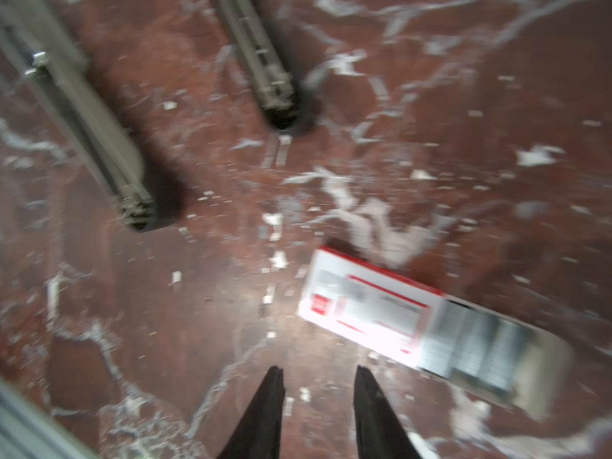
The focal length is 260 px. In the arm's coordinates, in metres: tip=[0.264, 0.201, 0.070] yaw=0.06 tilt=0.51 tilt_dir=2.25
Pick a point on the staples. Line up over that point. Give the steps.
Staples: pixel (371, 306)
Spot straight below the gripper: (342, 322)
Gap right in the picture ~ 0.016 m
Gap up in the picture ~ 0.010 m
Picture right, in the arm's axes = (cos(yaw), sin(yaw)) = (cos(0.06), sin(0.06)) = (0.998, 0.060)
Picture up, in the arm's axes = (-sin(yaw), cos(yaw)) = (-0.060, 0.998)
Move = gap right * picture right + gap up * picture up = 0.016 * (0.998, 0.060) + 0.010 * (-0.060, 0.998) = (0.015, 0.011) m
Goal = tip + move = (0.264, 0.201) + (0.015, 0.011) = (0.279, 0.212) m
Length of the move = sqrt(0.015**2 + 0.011**2) = 0.019 m
Lined up before moving (within 0.02 m)? 0.019 < 0.02, so yes
